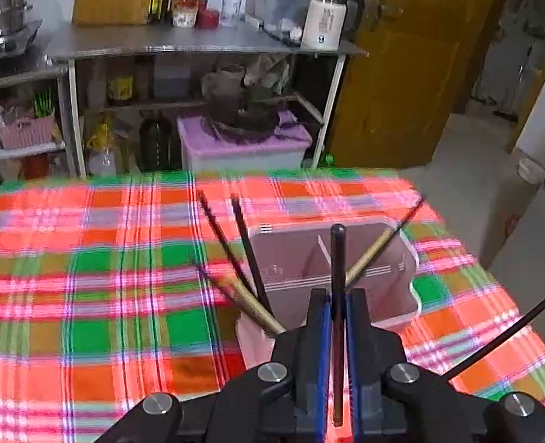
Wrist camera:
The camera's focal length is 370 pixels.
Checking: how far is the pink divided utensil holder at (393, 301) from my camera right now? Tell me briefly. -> 34.6 centimeters.
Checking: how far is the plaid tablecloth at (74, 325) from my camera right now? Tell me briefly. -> 35.7 centimeters.
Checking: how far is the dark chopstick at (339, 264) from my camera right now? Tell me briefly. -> 11.1 centimeters.
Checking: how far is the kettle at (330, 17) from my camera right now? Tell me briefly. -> 120.0 centimeters.
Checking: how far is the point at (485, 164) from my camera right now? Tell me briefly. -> 239.5 centimeters.
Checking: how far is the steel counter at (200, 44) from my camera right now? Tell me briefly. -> 113.1 centimeters.
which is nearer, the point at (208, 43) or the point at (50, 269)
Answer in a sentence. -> The point at (50, 269) is in front.
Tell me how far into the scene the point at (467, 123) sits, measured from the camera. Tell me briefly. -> About 296.1 centimeters.
